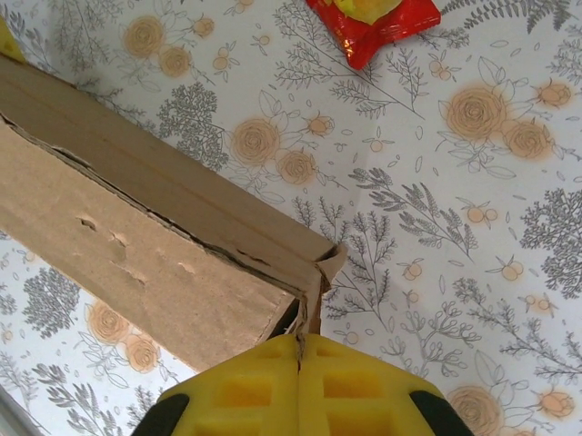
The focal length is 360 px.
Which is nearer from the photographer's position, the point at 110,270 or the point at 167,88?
the point at 110,270

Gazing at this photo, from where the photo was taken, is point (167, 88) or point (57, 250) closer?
point (57, 250)

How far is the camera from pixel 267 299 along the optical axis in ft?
0.352

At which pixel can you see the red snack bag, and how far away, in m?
(373, 23), 0.262 m

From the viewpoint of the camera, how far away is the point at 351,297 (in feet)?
0.885

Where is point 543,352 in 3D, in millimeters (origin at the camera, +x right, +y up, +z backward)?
(175, -95, -246)

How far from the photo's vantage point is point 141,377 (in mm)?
290

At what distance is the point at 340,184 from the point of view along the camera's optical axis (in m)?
0.279

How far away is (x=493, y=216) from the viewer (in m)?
0.259

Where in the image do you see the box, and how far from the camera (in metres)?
(136, 245), 0.123 metres

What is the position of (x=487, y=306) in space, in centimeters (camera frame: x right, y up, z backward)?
(14.0, -6.4, -25.4)

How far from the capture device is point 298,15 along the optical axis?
0.297 metres

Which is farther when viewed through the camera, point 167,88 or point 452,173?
point 167,88

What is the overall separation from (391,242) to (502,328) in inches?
3.87

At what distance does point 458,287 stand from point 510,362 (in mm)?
62

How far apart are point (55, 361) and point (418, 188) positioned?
1.104 feet

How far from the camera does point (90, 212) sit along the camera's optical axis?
12.6cm

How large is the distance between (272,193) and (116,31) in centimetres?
21.4

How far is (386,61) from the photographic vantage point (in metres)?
0.282
